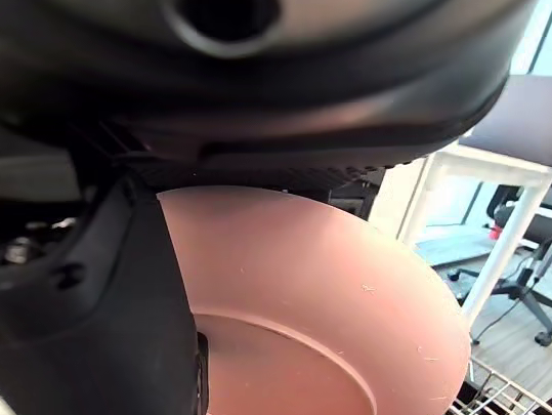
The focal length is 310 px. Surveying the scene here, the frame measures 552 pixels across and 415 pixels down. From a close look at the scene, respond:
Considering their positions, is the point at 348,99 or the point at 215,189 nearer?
the point at 348,99

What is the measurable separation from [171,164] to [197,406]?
0.223 ft

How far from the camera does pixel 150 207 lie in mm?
61

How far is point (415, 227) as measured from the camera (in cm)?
63.4

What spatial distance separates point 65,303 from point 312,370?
0.102 metres

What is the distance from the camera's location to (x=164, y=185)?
0.288ft

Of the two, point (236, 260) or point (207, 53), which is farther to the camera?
point (236, 260)

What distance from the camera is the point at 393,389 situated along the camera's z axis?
0.103 meters

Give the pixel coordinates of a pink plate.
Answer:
[324, 330]

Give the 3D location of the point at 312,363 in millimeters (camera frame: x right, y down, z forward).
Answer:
(14, 60, 116)

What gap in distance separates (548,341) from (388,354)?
1768mm

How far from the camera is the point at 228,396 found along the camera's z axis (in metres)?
0.147

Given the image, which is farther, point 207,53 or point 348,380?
point 348,380

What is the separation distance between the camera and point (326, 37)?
0.155 feet

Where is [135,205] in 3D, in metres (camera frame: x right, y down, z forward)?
(-0.027, 0.000, 0.057)

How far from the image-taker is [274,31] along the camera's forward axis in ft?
0.150

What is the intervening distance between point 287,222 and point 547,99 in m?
1.225

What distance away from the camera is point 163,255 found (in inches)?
2.50
